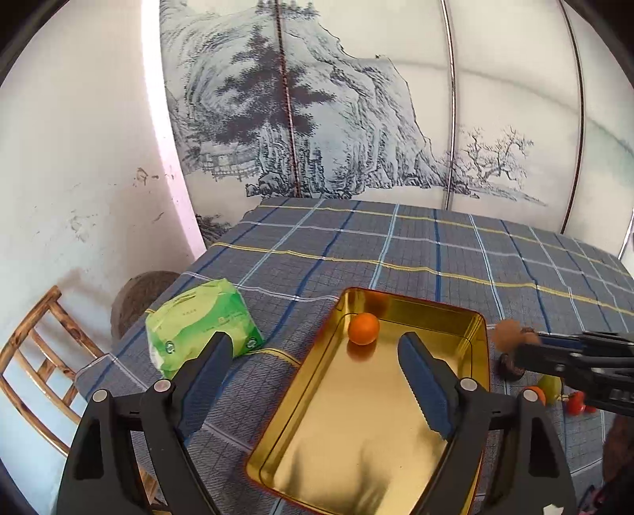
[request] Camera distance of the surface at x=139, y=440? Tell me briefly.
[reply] The surface at x=139, y=440 lies at roughly 16.0 centimeters from the camera.
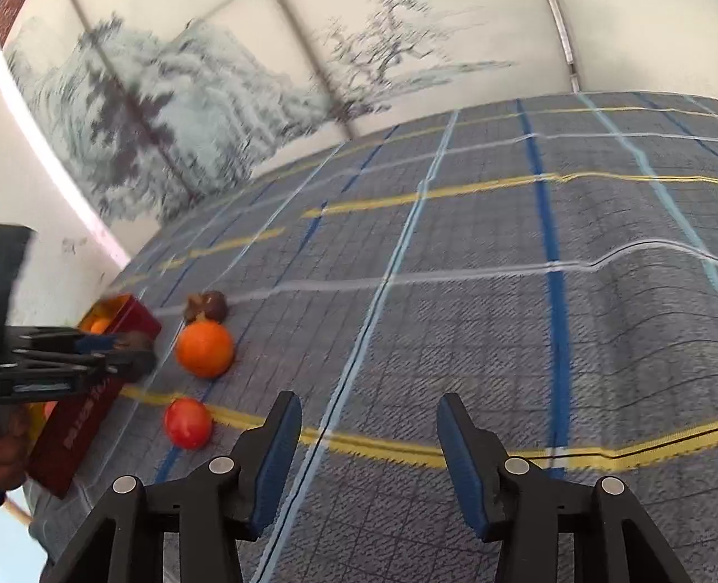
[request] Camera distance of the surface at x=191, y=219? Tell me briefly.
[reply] The surface at x=191, y=219 lies at roughly 68.0 centimeters from the camera.
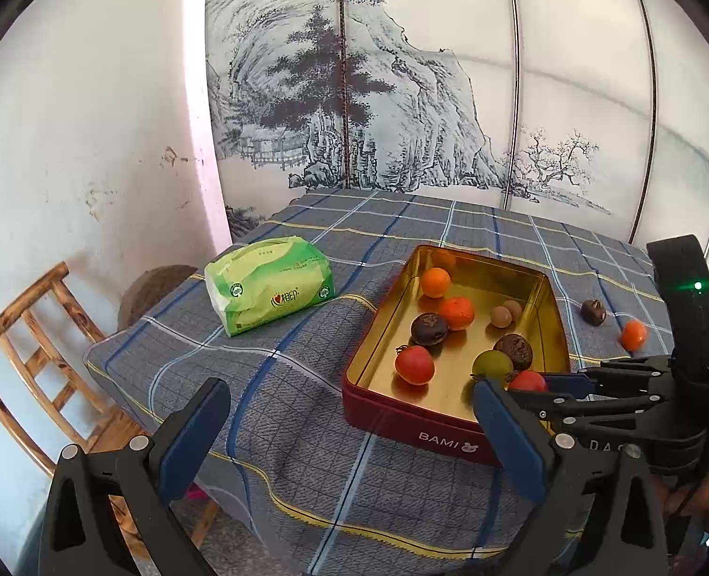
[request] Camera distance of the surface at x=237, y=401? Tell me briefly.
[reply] The surface at x=237, y=401 lies at roughly 20.4 centimeters from the camera.
